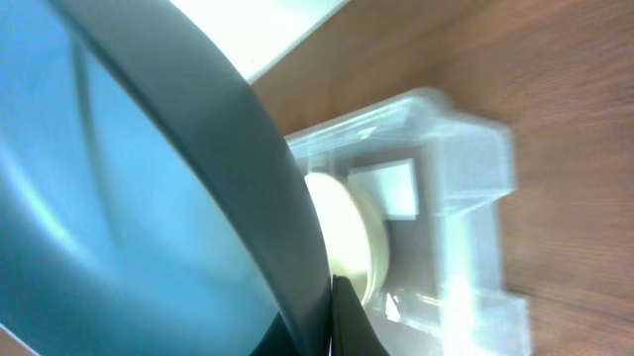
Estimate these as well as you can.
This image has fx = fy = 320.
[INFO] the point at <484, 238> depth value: 33.6 cm
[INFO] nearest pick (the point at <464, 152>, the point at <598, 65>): the point at <598, 65>
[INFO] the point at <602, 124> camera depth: 25.3 cm
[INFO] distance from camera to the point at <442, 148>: 37.0 cm
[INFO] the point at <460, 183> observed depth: 35.4 cm
